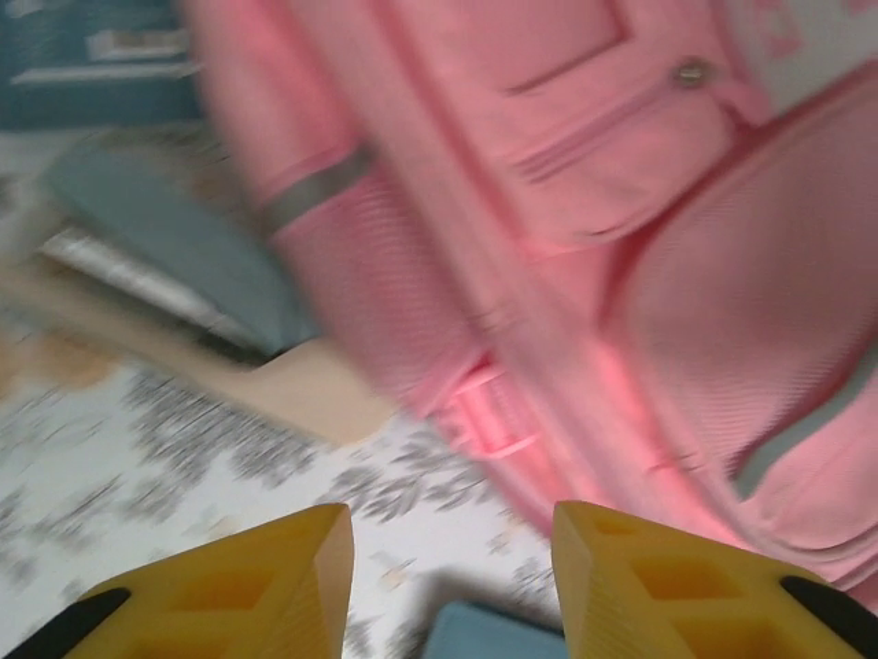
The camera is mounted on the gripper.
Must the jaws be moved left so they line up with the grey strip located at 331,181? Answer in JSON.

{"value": true}

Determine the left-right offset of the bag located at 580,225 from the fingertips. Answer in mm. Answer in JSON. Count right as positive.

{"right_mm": 44}

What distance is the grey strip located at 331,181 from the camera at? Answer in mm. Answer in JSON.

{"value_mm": 171}

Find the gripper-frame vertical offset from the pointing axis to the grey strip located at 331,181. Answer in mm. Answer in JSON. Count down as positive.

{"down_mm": -40}

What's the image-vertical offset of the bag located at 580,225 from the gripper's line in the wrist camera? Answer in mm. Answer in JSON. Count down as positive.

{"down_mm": -25}

